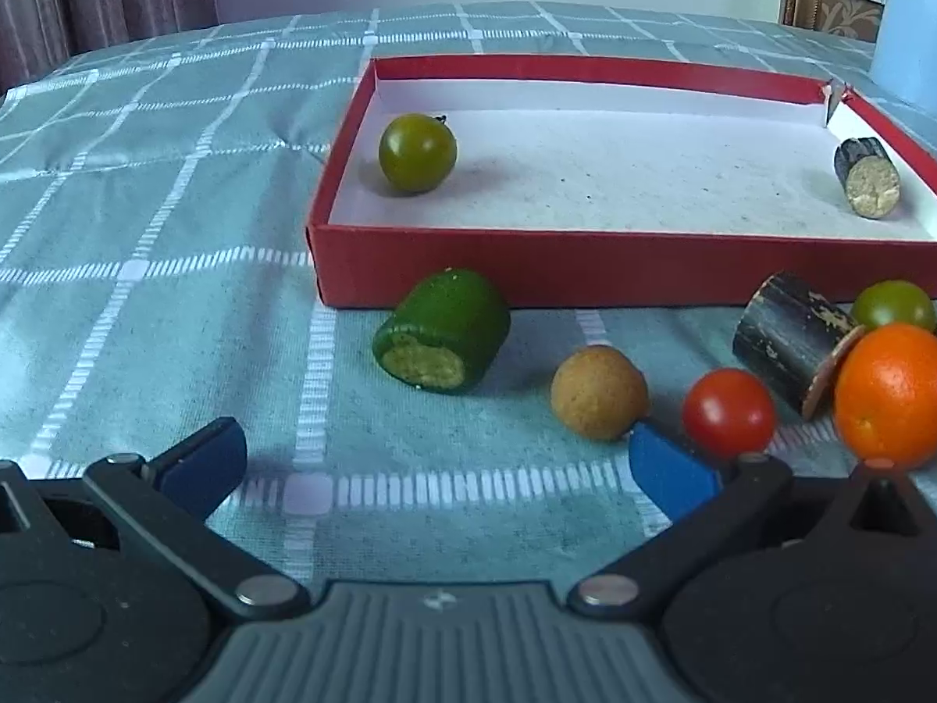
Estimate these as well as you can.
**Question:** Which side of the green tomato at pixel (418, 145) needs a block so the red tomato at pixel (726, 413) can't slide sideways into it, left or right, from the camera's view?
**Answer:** Right

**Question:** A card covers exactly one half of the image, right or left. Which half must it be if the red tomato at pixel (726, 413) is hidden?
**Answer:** Right

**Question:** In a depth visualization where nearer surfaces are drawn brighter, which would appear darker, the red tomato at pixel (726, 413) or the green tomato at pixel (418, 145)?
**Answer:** The green tomato

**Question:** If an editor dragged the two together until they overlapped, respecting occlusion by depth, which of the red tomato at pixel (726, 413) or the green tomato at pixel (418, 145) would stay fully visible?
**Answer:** The red tomato

